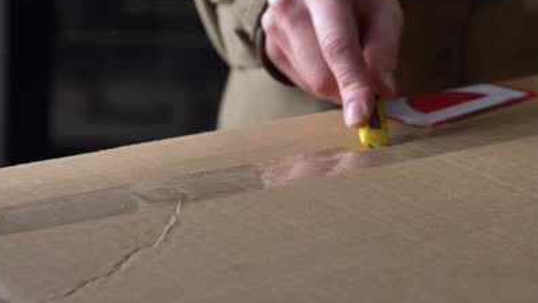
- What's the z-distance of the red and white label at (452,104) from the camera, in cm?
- 96.6 centimeters.
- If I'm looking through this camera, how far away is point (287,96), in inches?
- 48.9 inches.
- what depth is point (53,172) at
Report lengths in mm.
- 851 millimeters.
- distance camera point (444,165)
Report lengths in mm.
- 842 millimeters.
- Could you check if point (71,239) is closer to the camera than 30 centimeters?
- Nope.
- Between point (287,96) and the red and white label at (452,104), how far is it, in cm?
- 29.5 centimeters.
